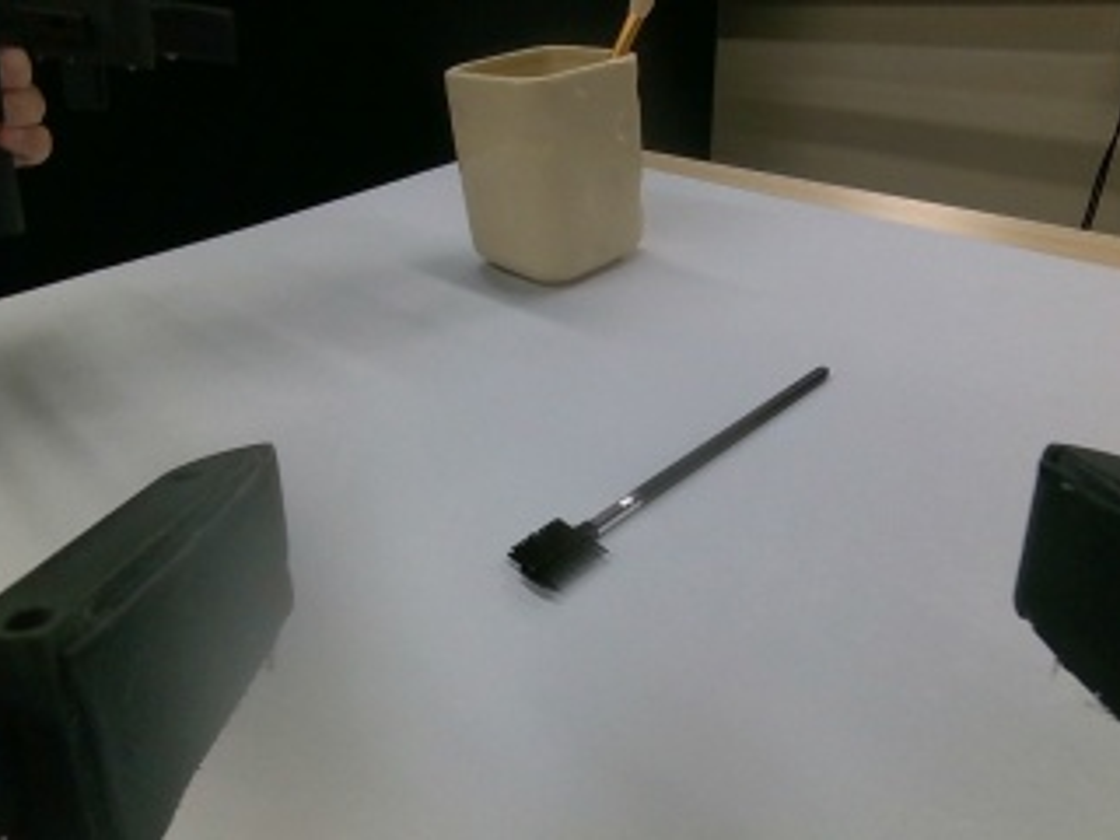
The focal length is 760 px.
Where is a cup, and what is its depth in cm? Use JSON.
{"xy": [544, 106], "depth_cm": 36.5}
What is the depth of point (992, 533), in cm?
23.6
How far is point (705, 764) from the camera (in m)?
0.182
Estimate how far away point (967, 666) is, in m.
0.198
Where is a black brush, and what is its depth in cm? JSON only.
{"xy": [561, 551], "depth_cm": 24.4}
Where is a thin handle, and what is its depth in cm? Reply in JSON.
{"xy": [803, 386], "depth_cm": 31.1}
